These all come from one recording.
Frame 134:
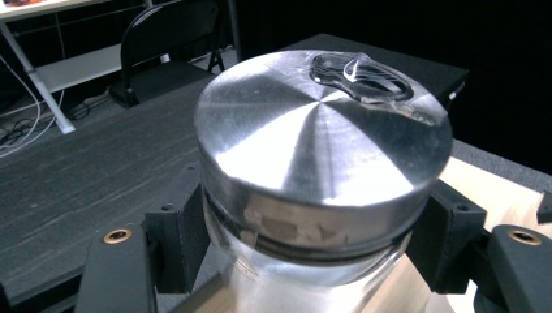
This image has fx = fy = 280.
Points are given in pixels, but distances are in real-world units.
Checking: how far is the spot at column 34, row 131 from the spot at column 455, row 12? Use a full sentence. The vector from the spot at column 34, row 131 to the spot at column 455, row 12 has a length of 2.29 metres.
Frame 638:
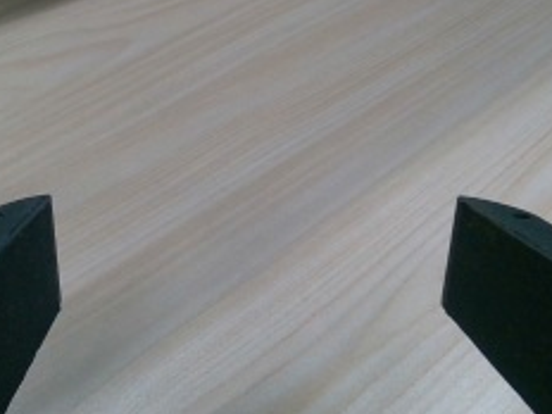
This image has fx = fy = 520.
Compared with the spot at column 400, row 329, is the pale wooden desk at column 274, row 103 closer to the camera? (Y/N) N
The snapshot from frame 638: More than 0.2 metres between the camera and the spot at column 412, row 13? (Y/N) Y
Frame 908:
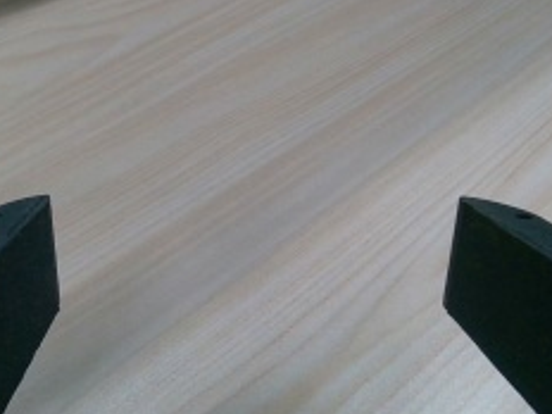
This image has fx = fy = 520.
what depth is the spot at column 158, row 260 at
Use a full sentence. From the viewpoint of this photo, the spot at column 158, row 260 is 0.15 metres away.
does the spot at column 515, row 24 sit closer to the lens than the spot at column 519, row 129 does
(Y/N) N
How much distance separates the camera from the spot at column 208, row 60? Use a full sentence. Seen from the camera, the spot at column 208, row 60 lies at a depth of 0.21 metres.
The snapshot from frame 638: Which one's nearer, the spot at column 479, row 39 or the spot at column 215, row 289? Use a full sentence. Of the spot at column 479, row 39 and the spot at column 215, row 289, the lower depth value goes to the spot at column 215, row 289.
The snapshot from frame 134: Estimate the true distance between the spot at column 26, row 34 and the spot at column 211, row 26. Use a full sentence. Going straight from the spot at column 26, row 34 to the spot at column 211, row 26 covers 1.31 metres.
